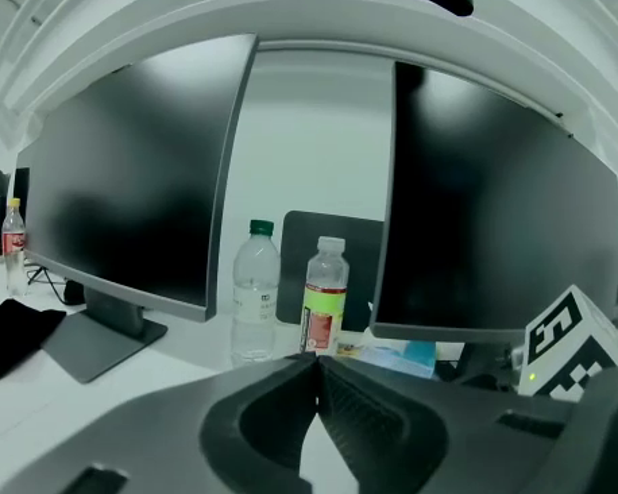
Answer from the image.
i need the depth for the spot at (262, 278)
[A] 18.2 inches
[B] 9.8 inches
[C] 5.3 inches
B
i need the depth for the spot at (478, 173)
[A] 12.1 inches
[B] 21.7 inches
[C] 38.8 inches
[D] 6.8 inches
D
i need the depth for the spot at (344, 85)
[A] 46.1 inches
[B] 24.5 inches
B
